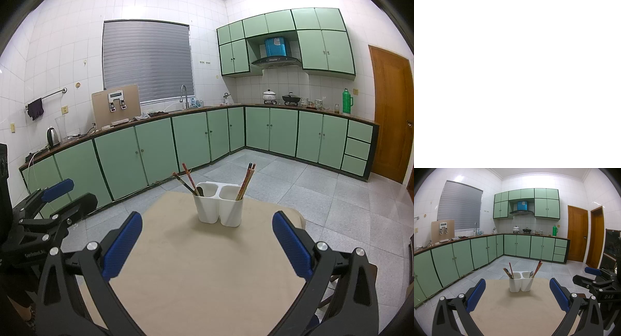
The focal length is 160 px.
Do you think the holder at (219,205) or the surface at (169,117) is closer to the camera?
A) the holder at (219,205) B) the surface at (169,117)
A

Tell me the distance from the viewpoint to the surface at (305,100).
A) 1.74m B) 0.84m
A

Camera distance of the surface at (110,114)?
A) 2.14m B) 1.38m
B

